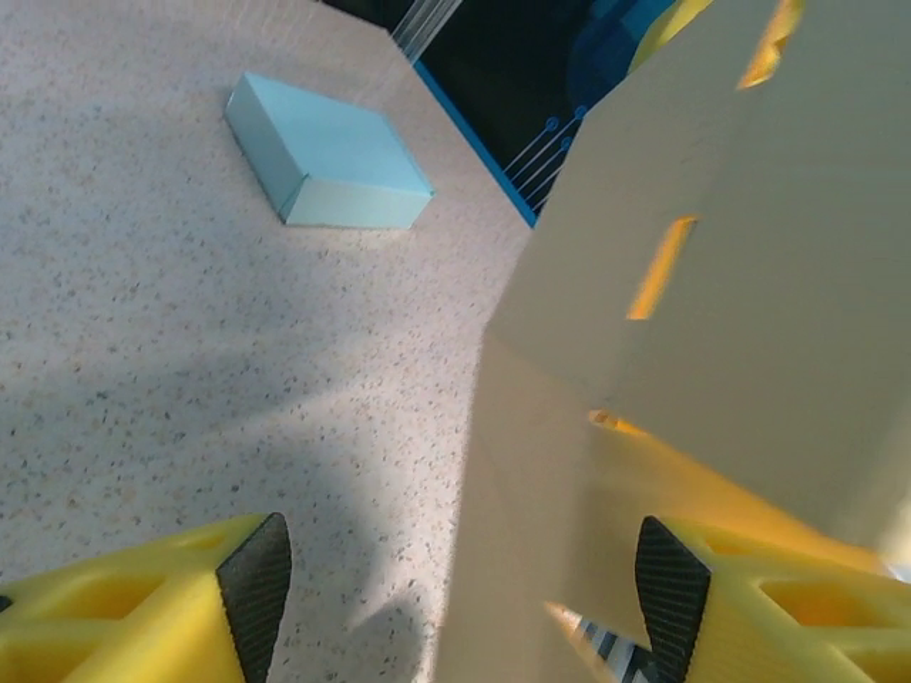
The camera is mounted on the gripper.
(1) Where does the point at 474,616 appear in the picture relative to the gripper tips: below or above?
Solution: below
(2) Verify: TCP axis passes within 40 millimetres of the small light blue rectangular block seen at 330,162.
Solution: no
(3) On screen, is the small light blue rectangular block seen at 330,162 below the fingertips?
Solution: no
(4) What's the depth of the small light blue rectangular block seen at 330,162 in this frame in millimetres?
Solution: 418 millimetres
